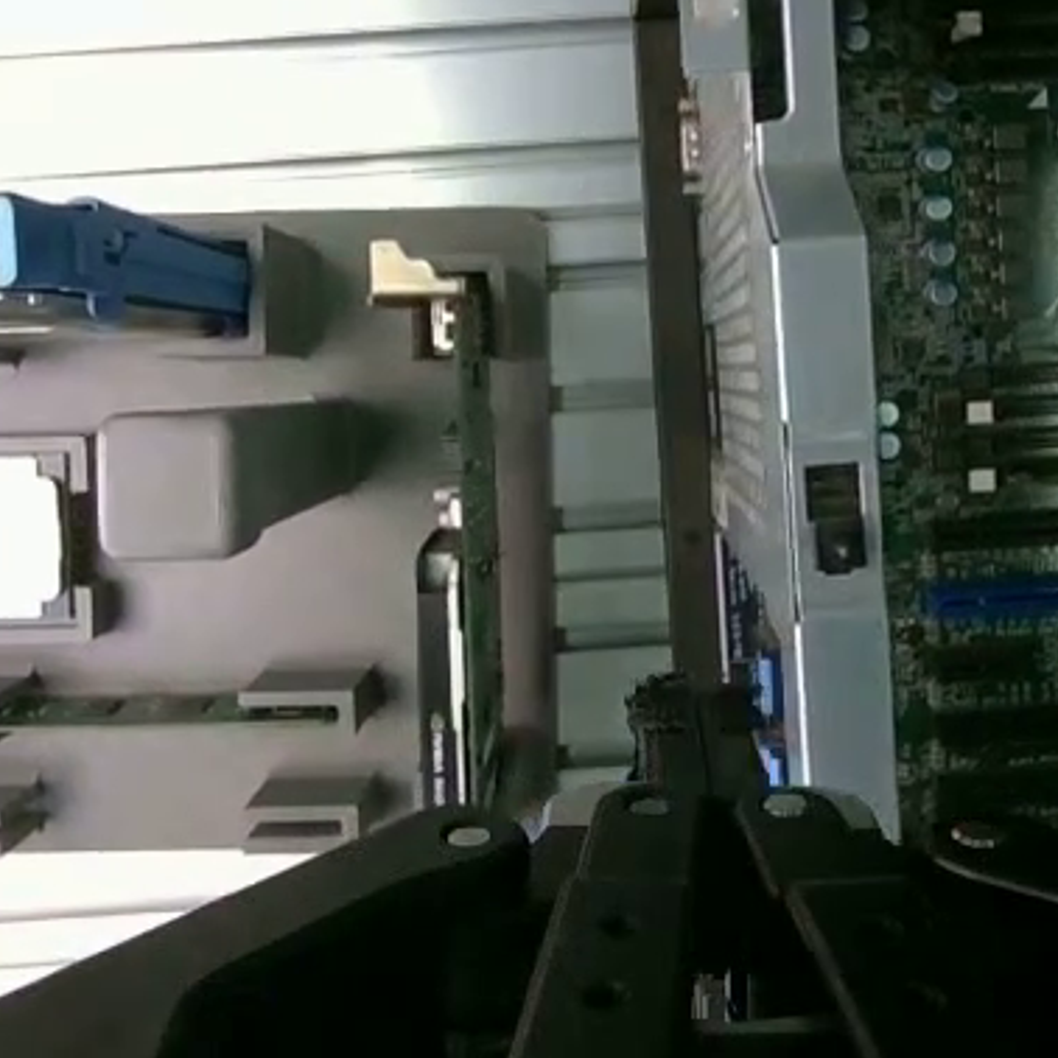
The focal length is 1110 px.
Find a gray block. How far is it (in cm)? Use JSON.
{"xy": [197, 482], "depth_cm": 21.7}
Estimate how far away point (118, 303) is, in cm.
23.7
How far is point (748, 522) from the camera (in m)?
0.260
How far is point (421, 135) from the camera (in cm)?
35.8
